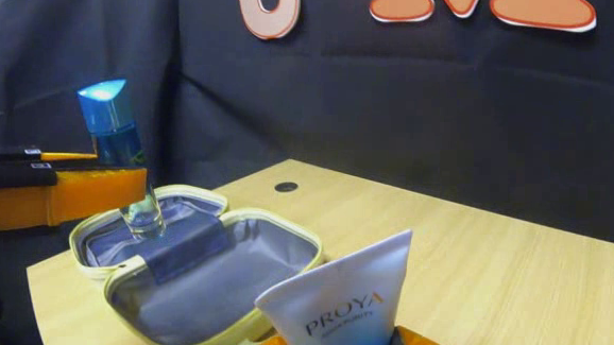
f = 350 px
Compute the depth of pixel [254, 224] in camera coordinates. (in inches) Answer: 21.3 in, roughly.
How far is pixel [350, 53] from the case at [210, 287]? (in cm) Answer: Close to 50.2 cm.
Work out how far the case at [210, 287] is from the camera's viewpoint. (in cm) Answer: I'd say 46.0 cm.
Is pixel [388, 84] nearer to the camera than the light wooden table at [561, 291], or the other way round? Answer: Should be the light wooden table at [561, 291].
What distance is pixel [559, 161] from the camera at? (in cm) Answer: It's about 41.6 cm away.
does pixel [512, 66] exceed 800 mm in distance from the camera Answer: No.
